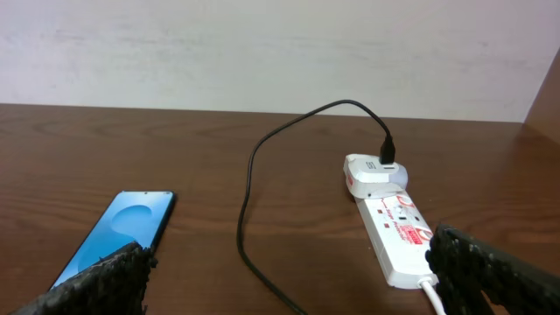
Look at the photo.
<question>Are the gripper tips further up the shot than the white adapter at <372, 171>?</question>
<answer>No.</answer>
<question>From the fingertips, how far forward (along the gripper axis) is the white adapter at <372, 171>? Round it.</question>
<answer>Around 0.22 m to go.</answer>
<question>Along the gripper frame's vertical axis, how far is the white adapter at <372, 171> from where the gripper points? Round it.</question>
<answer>Go 0.08 m down.</answer>
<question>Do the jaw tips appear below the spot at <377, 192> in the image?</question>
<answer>Yes.</answer>
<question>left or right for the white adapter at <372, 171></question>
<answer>Right!</answer>
